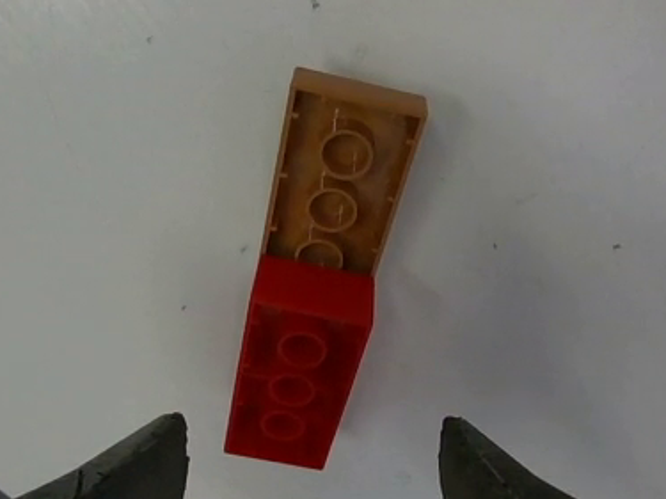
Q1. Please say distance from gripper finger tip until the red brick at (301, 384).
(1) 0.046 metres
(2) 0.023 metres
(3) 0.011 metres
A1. (1)

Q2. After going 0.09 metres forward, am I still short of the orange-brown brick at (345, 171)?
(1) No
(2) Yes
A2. (1)

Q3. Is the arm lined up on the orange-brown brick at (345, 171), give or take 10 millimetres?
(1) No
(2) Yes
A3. (1)

